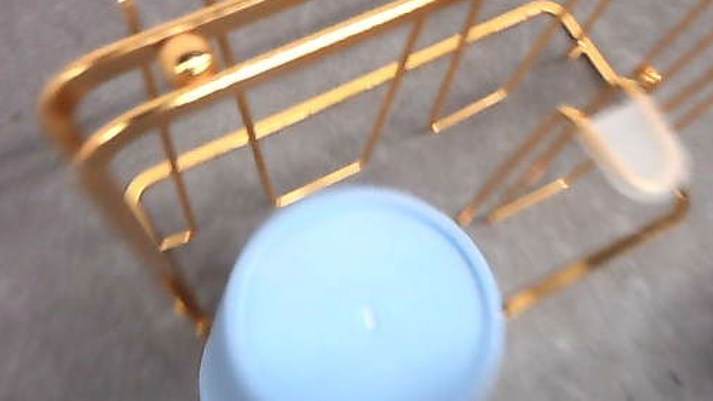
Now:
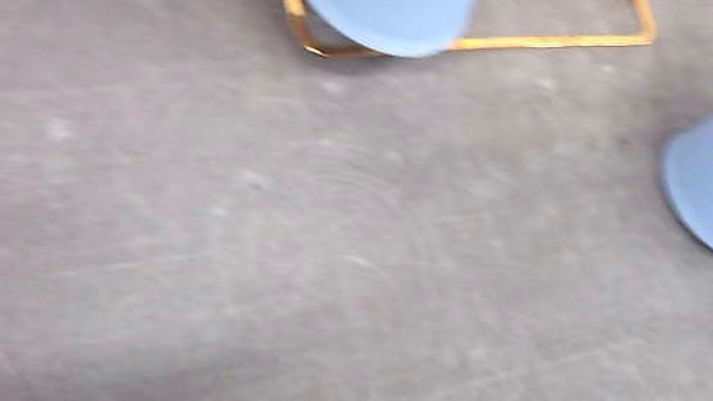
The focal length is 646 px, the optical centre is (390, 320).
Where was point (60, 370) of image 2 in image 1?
out of view
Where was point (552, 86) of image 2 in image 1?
[570, 345]
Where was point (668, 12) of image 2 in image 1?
[701, 155]
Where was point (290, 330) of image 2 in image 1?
out of view
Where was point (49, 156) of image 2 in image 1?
out of view
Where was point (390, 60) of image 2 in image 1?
out of view
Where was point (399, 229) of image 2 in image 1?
out of view
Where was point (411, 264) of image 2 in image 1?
out of view
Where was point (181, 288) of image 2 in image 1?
out of view
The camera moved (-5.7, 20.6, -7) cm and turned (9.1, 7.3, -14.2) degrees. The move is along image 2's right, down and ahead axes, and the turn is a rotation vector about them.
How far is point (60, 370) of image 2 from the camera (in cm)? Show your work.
Match in image 1: out of view, so can't triangulate
Estimated depth ≈ 24.6 cm
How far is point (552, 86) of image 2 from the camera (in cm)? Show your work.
Match in image 1: (570, 345)
Lens distortion: small
Corrected for the turn = (570, 345) rotated by (-9.1, -7.3, 14.2) degrees = (464, 480)
Disparity in y = 480 - 86 = 394 px
Pixels from centre = 480 - 320 = 160 px
Depth = (focal length × move down - pixels from centre × move ahead) / disparity = (646 × 20.6 - 160 × (-7)) / 394 = (13307.6 - (-1120)) / 394 = 14427.6 / 394 = 36.6 cm
